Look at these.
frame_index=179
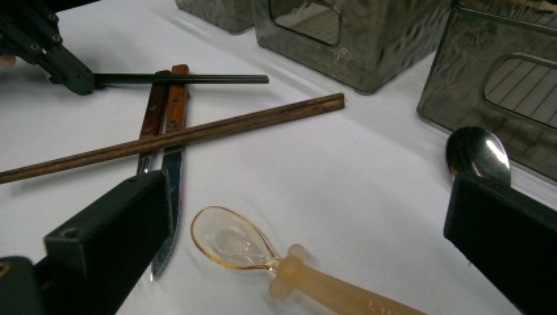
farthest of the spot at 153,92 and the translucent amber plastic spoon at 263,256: spot at 153,92
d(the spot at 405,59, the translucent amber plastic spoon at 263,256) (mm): 198
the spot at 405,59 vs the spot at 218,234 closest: spot at 218,234
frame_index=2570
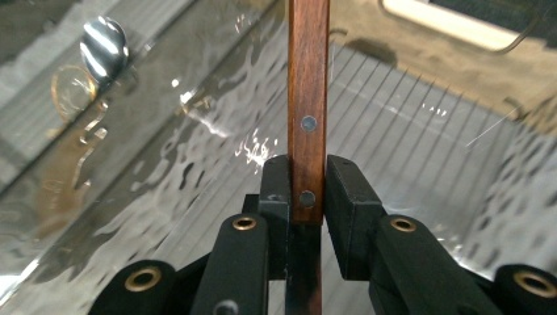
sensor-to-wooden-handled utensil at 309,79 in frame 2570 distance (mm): 92
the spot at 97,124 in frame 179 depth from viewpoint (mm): 240
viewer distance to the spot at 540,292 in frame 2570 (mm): 53
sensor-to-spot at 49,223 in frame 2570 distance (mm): 189
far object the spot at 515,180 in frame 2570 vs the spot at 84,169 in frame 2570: spot at 84,169 in frame 2570
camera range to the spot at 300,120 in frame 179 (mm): 220
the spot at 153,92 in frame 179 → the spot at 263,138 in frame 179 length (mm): 113
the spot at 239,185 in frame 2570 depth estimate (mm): 186
